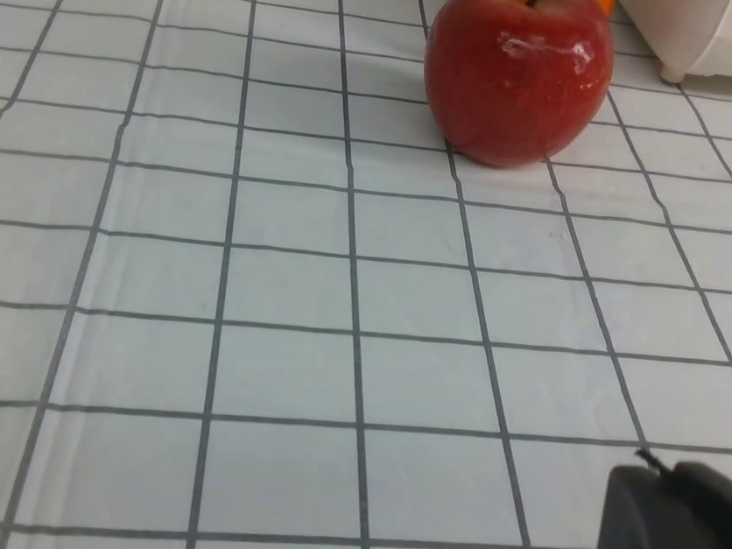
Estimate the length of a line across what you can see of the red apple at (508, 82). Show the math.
Actual size ≈ 7.7 cm
Edges: (425, 82), (609, 82)
Size in pixels = 609 - 425 = 184 px
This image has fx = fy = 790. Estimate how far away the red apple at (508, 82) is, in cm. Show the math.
Distance = focal length * actual size / size in pixels = 790 * 7.7 / 184 = 33.1 cm
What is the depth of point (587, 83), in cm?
32.3
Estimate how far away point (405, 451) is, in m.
0.240
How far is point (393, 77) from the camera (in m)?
0.400
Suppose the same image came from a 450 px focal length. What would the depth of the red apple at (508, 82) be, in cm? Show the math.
Distance = focal length * actual size / size in pixels = 450 * 7.7 / 184 = 18.8 cm
